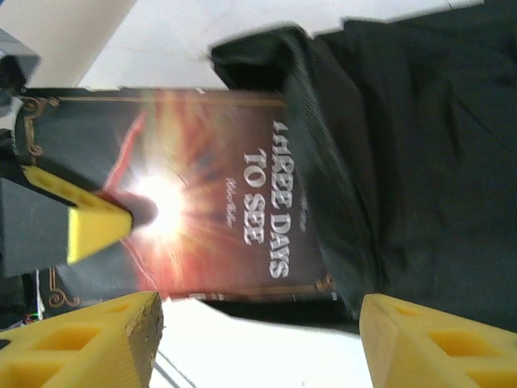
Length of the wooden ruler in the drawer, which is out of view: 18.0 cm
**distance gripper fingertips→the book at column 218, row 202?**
4.9 inches

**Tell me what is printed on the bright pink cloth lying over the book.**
The cloth over the book is black, not pink, and no print is visible on it.

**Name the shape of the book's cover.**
Rectangular

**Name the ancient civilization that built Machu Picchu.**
The Inca civilization built Machu Picchu.

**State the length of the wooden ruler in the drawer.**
18.0 cm

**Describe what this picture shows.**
A robot or hand-held gripper with yellow fingers is above a dark reddish-brown book partly covered by black fabric on a pale surface.

